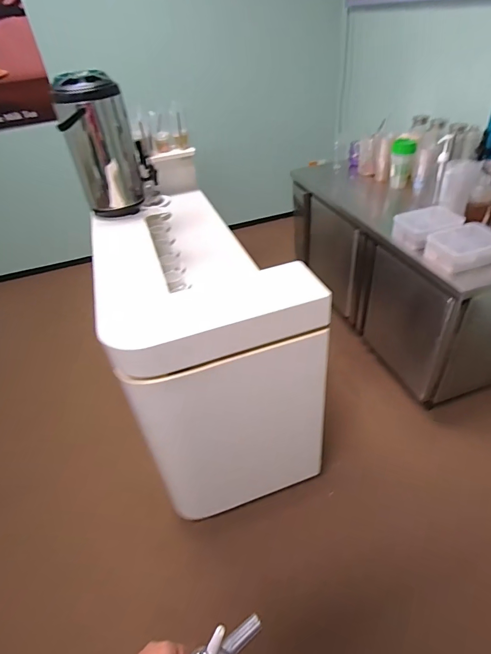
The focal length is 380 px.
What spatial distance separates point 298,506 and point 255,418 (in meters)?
0.573

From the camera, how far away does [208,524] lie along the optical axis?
144.0cm

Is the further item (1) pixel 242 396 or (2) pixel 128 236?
(2) pixel 128 236

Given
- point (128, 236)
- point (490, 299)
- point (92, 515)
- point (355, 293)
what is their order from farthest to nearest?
point (355, 293) → point (490, 299) → point (128, 236) → point (92, 515)

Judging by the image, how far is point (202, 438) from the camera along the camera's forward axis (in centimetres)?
124.2

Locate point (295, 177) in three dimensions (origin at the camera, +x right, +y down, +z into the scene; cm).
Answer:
(32.2, -95.6, 244.7)

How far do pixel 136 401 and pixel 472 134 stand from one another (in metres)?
1.942

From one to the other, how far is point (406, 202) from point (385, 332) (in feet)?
2.502

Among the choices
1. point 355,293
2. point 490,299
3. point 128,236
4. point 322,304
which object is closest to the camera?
point 322,304

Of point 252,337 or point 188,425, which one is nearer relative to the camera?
point 252,337

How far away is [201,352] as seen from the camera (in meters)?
1.023

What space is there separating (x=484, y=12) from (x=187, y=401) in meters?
2.108

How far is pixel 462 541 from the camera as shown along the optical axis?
115.6cm

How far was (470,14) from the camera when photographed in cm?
174.6

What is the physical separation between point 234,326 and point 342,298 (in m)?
1.275

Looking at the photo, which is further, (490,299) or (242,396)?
(490,299)

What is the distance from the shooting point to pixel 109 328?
40.94 inches

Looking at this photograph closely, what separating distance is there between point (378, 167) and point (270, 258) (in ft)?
2.626

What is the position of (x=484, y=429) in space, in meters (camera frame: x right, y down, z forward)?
(1.128, 0.484, 1.807)

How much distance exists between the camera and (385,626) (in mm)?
1147

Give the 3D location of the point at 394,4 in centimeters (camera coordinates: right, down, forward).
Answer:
(81.5, -176.2, 209.1)

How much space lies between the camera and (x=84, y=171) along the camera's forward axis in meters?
1.462

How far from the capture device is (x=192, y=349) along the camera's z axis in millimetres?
1013
